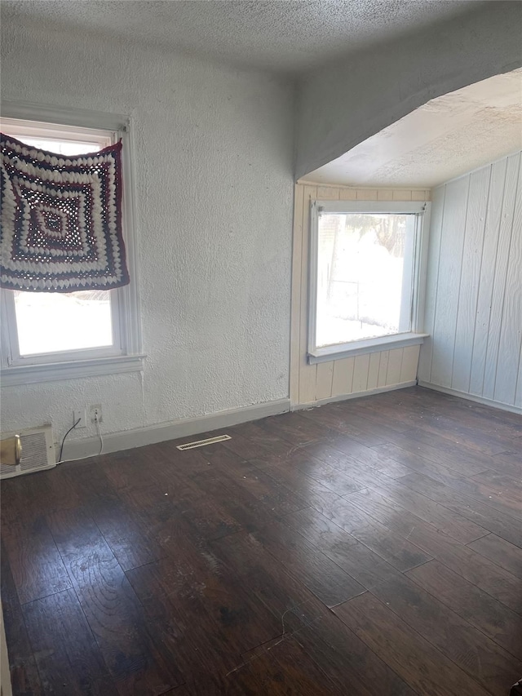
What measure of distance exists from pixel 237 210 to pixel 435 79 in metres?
1.37

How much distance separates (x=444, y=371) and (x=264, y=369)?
171cm

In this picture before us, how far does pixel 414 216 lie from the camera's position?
4.18 meters

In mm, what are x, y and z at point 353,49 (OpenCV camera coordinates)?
(509, -1642, 2709)

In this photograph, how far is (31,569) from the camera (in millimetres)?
1923

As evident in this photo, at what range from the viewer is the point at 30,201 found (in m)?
2.49

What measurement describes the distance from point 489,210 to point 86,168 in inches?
115

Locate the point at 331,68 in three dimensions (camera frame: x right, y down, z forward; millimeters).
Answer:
(429, -1695, 2994)

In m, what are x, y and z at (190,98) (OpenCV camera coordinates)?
(-0.42, -1.49, 2.94)

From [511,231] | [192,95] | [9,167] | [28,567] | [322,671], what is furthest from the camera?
[511,231]

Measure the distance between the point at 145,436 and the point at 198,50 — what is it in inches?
90.0

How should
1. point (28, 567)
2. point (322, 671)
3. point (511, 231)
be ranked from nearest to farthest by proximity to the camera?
point (322, 671) < point (28, 567) < point (511, 231)

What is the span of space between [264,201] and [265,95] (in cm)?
67

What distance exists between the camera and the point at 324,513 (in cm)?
233

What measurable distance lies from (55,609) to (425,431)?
2501mm

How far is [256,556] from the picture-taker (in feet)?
6.59

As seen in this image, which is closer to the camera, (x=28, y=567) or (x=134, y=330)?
(x=28, y=567)

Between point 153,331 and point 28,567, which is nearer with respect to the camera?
point 28,567

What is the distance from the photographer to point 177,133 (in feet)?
9.64

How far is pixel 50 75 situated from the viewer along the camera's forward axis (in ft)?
8.27

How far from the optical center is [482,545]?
208 cm

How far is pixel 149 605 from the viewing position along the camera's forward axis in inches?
68.3

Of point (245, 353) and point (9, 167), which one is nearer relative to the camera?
point (9, 167)
